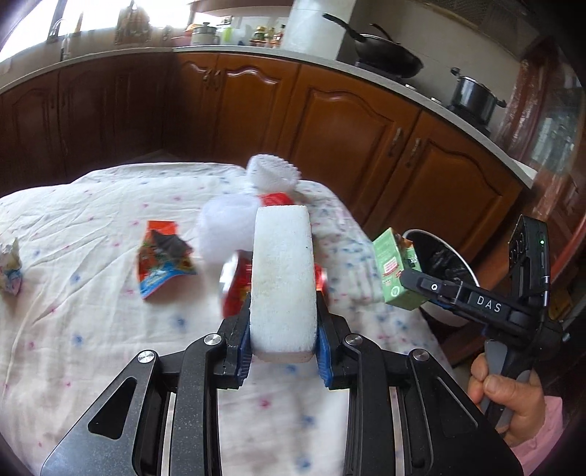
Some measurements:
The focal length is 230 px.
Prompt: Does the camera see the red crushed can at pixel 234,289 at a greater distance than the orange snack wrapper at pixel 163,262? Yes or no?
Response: no

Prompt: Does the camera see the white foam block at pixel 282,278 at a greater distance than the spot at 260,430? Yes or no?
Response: no

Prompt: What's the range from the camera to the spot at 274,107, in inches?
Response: 30.6 in

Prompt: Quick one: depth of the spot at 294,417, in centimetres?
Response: 14.3 cm

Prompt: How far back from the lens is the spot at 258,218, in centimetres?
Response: 12.5 cm

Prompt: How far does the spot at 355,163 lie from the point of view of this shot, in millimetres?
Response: 731 mm

